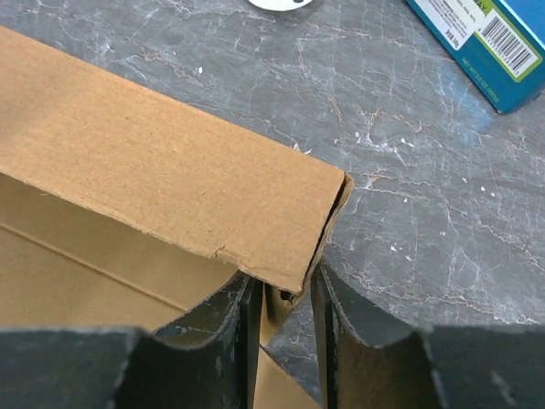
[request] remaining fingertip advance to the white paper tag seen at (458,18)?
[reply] 179 mm
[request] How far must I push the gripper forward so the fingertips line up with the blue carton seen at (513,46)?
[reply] 144 mm
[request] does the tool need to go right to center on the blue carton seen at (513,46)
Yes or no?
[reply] yes
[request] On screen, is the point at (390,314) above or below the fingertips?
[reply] below
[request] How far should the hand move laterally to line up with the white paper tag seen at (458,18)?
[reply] 120 mm right
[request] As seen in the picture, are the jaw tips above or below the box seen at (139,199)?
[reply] below
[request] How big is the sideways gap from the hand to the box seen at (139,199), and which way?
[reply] 42 mm left
